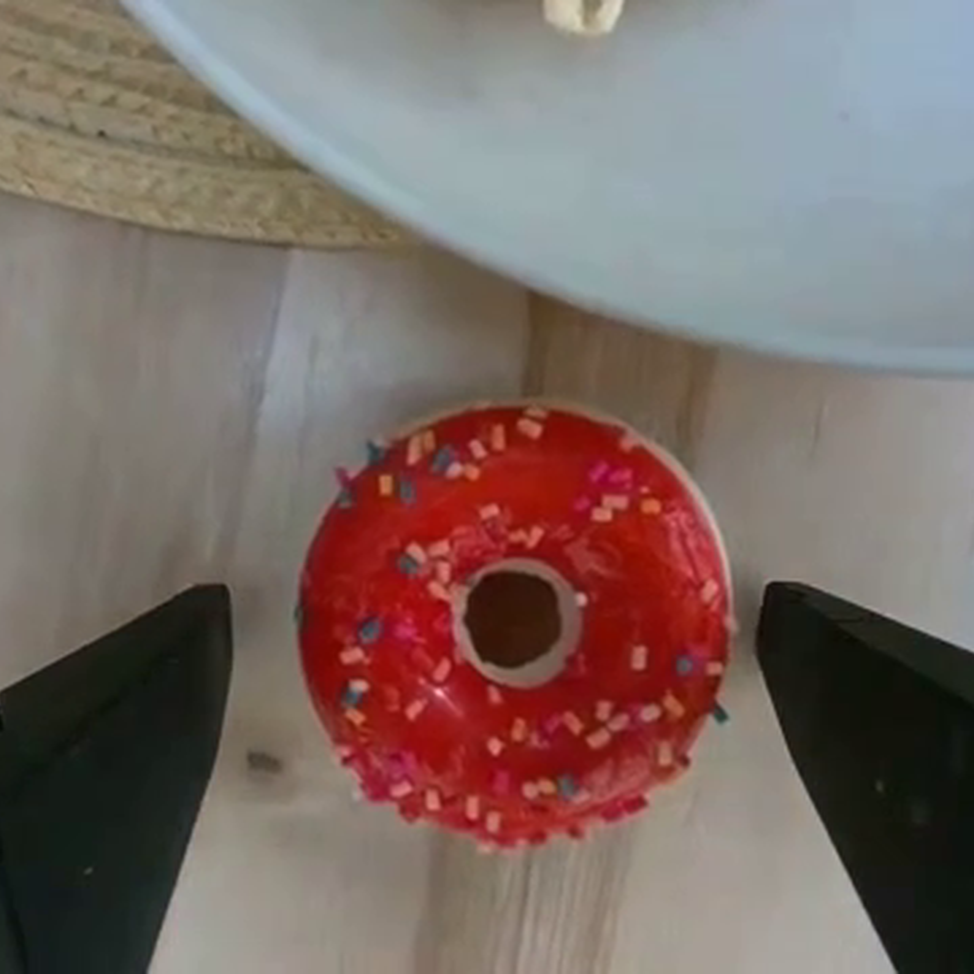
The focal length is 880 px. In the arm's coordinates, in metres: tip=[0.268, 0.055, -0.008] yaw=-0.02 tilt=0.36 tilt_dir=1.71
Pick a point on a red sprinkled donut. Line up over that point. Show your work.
Red sprinkled donut: at (515, 623)
Spot straight below the gripper: (520, 637)
Offset right in the picture ≈ 0.000 m
Offset up in the picture ≈ 0.003 m
Picture right, in the arm's axes = (cos(yaw), sin(yaw)) = (cos(-0.02), sin(-0.02)) = (1.000, -0.020)
Picture up, in the arm's axes = (-sin(yaw), cos(yaw)) = (0.020, 1.000)
Move = offset right · picture right + offset up · picture up = 0.000 · (1.000, -0.020) + 0.003 · (0.020, 1.000) = (0.000, 0.003) m
Target = tip + move = (0.268, 0.055) + (0.000, 0.003) = (0.268, 0.058) m
Length of the move = √(0.000² + 0.003²) = 0.003 m
Lined up before the move (within 0.02 m)? 0.003 < 0.02, so yes
